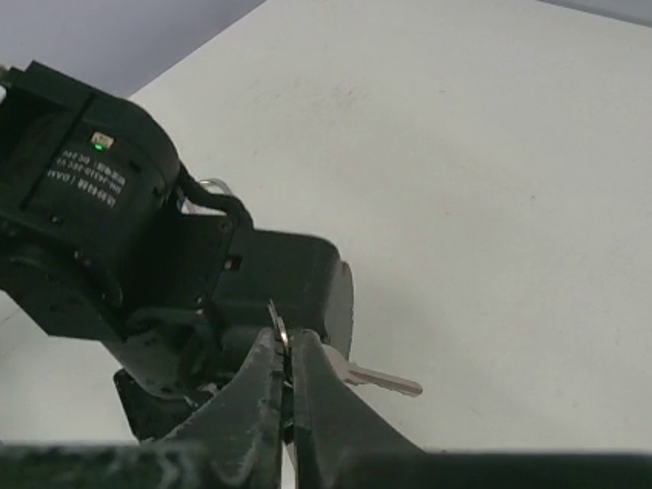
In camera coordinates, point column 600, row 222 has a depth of 47.7 centimeters.
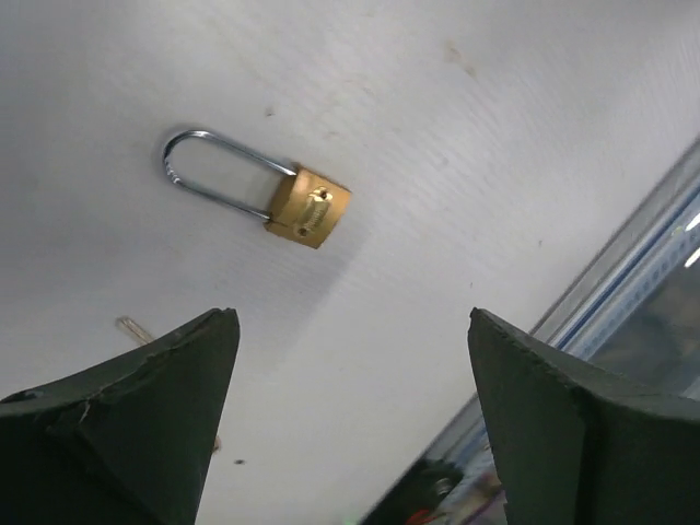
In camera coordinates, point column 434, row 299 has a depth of 25.3 centimeters.
